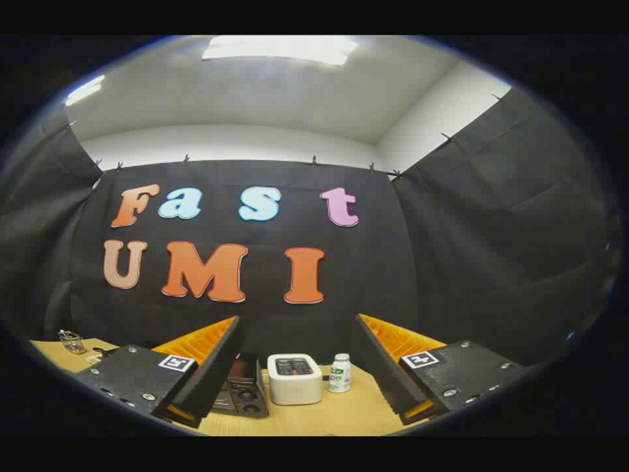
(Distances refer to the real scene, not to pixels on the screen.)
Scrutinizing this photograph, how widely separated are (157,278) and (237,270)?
36.3 cm

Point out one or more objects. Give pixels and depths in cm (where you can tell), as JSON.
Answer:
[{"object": "white box-shaped appliance", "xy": [295, 379]}, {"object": "light wooden table", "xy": [331, 416]}, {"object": "toaster oven", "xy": [245, 393]}, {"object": "small white bottle", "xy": [340, 373], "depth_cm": 44.8}]

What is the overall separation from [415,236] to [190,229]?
1.07 metres

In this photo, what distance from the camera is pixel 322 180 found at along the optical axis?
1.06 m

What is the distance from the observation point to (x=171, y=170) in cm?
88.6

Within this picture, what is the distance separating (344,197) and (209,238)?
0.68 meters

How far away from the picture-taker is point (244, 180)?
0.95 metres

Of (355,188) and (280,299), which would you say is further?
(355,188)

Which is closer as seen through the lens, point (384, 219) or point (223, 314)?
point (223, 314)

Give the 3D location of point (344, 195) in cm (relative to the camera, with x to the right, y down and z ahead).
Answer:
(15.6, -23.8, 104.7)

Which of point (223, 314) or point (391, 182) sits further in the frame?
point (391, 182)

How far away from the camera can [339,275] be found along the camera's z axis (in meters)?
0.87

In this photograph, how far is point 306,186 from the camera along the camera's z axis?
3.324 feet

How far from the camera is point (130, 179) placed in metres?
0.80

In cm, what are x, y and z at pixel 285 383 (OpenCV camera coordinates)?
(-5.9, 40.7, 38.1)

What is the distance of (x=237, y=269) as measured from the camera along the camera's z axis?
778mm

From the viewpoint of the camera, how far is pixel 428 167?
97.1 centimetres

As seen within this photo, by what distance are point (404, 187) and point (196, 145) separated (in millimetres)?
1786
